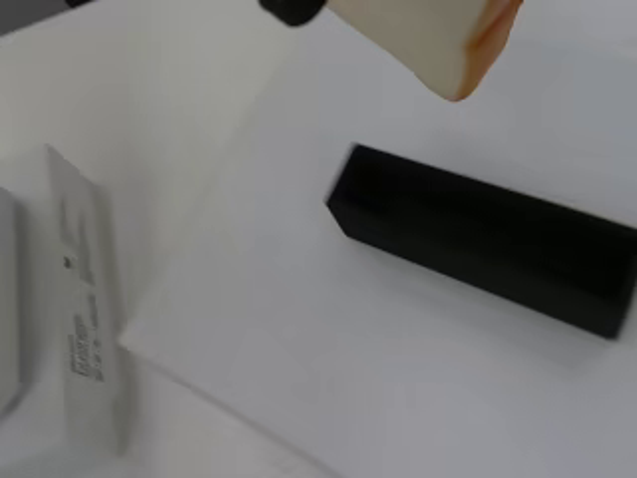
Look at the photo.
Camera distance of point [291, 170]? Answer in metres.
0.440

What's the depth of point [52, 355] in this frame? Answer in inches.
14.2

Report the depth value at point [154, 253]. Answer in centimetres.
44.4

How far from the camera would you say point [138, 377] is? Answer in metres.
0.404

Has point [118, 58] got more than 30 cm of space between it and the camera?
yes

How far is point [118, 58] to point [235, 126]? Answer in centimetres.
15.6

